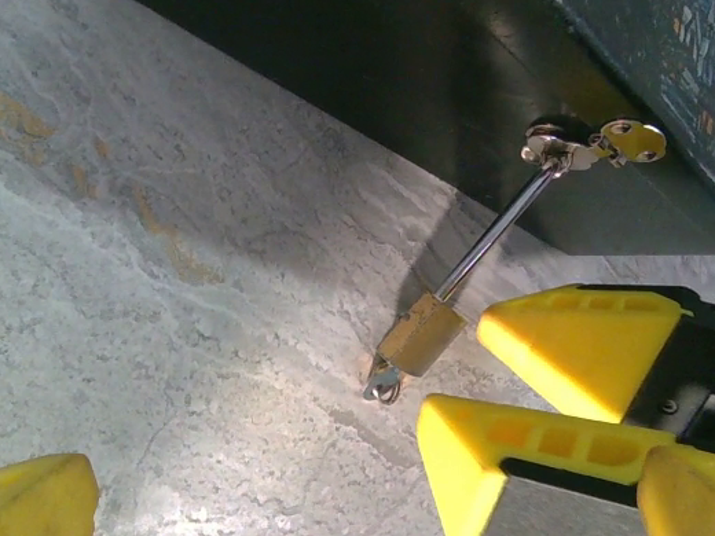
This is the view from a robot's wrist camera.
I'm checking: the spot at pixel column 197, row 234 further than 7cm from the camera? yes
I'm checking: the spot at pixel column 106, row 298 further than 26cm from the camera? no
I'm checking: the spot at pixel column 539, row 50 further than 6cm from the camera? yes
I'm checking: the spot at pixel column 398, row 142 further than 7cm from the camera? yes
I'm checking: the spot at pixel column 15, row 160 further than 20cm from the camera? no
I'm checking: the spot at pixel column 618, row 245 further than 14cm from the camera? yes
